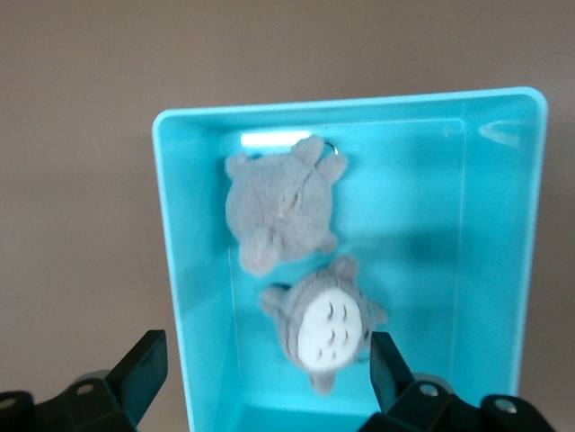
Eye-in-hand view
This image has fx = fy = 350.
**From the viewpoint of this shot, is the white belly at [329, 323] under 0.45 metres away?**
Yes.

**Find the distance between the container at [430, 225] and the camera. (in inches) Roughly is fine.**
About 12 inches.

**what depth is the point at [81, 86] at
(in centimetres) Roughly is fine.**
About 33 centimetres.

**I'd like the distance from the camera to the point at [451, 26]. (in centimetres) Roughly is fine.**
About 28 centimetres.

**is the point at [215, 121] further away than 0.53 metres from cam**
No.

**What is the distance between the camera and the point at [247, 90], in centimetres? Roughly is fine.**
About 31 centimetres.

